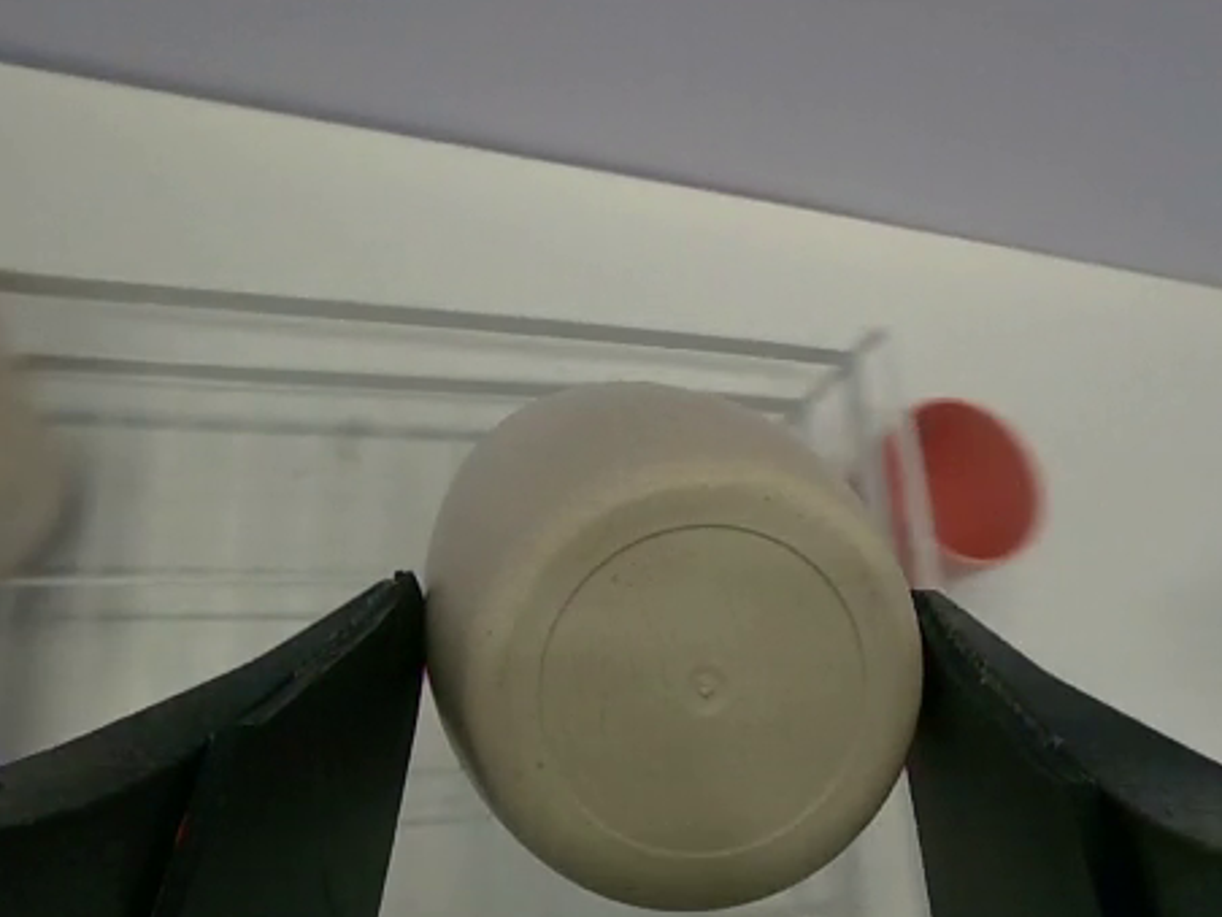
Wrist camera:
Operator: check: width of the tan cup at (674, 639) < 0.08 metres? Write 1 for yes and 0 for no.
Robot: 1
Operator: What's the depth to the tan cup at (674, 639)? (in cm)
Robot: 11.6 centimetres.
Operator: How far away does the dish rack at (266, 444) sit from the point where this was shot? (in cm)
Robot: 46.3 centimetres.
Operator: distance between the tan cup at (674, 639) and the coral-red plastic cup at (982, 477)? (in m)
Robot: 0.399 metres.
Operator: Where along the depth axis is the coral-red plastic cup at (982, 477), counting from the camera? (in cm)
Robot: 49.2 centimetres.
